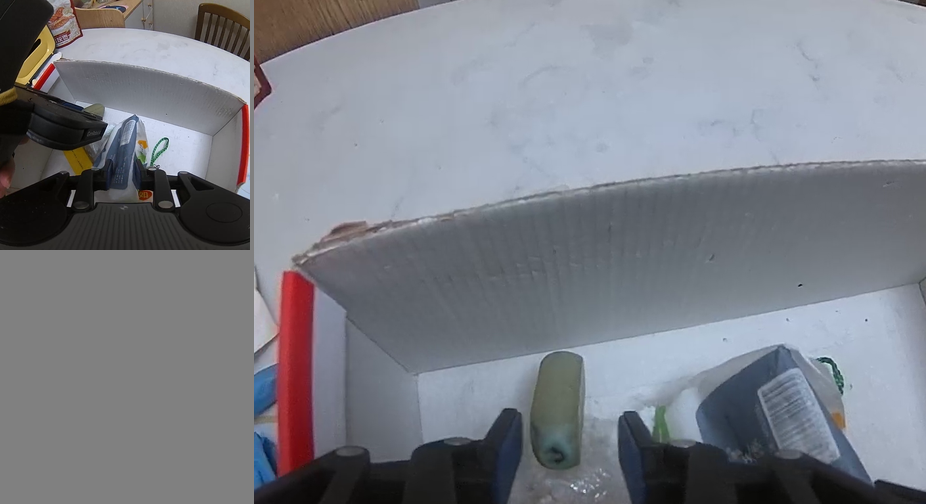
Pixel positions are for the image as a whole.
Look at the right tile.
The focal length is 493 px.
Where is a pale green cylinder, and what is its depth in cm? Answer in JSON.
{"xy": [560, 412], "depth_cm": 16.0}
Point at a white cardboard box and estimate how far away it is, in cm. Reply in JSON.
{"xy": [649, 253], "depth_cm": 15.4}
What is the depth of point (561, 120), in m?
0.267
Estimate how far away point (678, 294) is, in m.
0.183
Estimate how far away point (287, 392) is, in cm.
10.5
